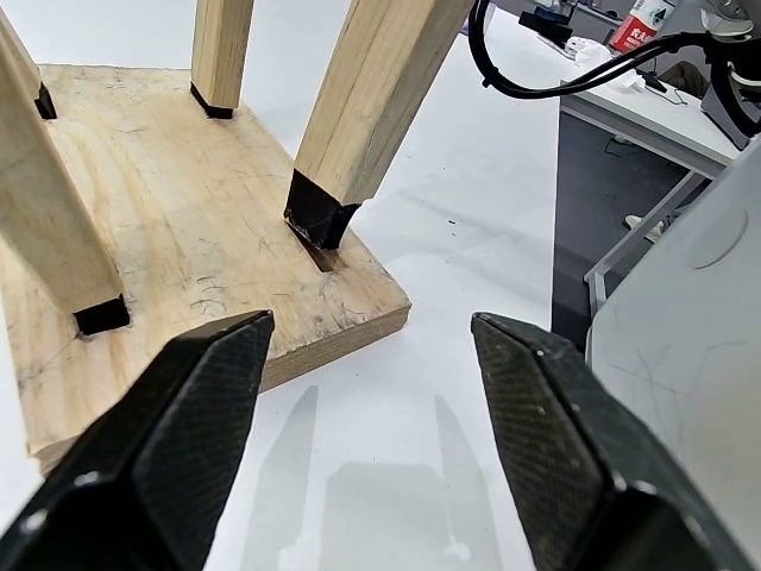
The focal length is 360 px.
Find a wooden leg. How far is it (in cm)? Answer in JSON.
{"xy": [222, 20], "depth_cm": 19.5}
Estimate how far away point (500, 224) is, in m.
0.280
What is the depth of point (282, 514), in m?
0.120
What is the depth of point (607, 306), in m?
0.155
